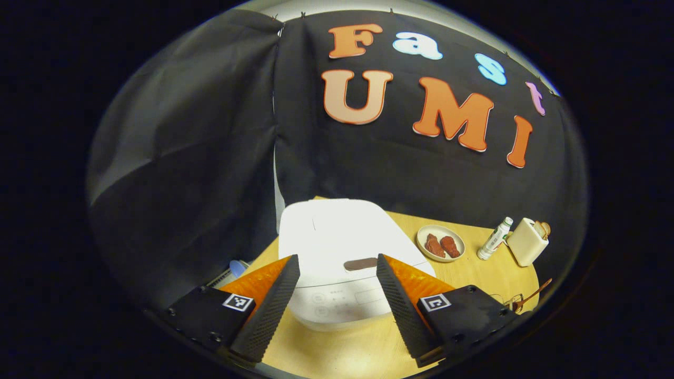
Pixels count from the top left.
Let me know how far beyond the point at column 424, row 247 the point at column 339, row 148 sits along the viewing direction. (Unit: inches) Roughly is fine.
12 inches
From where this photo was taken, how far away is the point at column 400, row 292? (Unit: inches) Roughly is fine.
3 inches
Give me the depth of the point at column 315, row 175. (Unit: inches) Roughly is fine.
39 inches
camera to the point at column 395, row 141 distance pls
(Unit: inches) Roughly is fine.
27 inches
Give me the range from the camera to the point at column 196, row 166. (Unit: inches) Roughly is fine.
18 inches
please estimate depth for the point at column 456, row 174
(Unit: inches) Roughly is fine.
25 inches
